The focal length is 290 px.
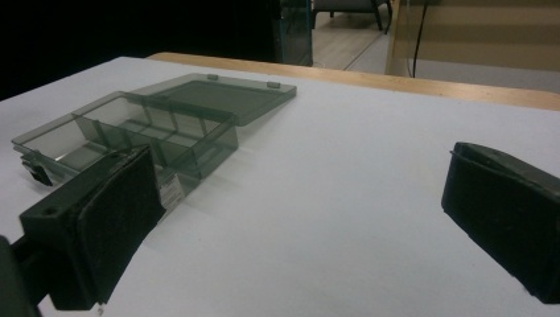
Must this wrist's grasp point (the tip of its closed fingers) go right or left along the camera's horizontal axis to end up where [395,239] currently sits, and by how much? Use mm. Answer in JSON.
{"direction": "right", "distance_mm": 74}

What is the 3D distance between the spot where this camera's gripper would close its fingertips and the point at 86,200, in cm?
7.2

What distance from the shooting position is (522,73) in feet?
4.318

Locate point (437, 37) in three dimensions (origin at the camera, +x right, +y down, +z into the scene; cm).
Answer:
(74.0, -56.6, 132.4)

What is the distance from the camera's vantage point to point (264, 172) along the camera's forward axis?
280 mm

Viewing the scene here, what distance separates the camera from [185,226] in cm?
23.4

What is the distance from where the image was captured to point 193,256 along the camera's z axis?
210mm

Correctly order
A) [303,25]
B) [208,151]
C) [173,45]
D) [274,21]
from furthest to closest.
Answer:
[303,25] → [274,21] → [173,45] → [208,151]

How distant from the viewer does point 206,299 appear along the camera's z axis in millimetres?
184

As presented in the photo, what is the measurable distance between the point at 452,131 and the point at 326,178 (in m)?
0.146

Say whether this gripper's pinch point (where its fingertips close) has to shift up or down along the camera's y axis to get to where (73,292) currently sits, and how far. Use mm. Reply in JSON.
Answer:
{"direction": "down", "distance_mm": 19}

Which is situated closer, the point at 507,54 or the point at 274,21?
the point at 507,54

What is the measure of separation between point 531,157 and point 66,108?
2.027 feet

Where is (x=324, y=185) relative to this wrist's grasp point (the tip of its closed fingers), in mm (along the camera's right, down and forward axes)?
(31, 15, 143)

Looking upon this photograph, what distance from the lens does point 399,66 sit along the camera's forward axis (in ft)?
4.925

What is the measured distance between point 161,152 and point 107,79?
40.5 centimetres

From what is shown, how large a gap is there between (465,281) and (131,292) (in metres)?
0.215

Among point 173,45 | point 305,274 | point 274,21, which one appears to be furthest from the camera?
point 274,21

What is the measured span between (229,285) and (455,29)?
4.955 feet

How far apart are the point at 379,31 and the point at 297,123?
3188 millimetres

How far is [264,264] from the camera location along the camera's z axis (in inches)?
7.84

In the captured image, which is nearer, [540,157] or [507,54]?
[540,157]

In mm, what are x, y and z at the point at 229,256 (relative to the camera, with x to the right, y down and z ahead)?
(-36, 71, 207)

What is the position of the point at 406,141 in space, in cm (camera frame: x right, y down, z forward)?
(13.0, -1.8, 29.1)

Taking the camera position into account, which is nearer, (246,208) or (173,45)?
(246,208)

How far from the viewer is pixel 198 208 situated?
0.819ft

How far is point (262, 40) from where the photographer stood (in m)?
1.636
